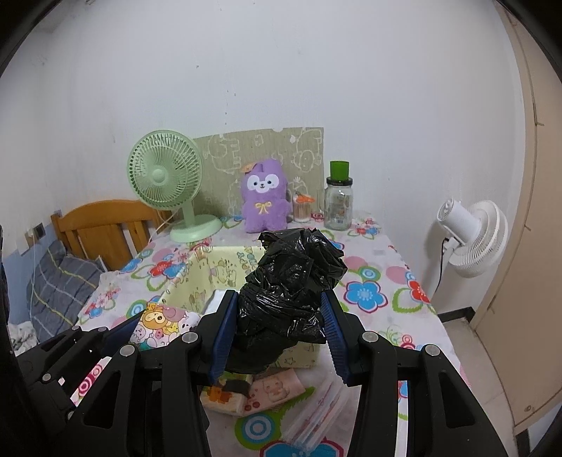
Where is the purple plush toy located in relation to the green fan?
The purple plush toy is to the right of the green fan.
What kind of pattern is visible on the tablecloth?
A colourful floral pattern
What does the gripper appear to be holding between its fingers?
A crumpled black plastic bag
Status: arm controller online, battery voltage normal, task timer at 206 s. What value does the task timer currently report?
206 s
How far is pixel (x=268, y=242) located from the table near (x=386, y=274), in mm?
365 mm
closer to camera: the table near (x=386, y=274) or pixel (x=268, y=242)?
pixel (x=268, y=242)
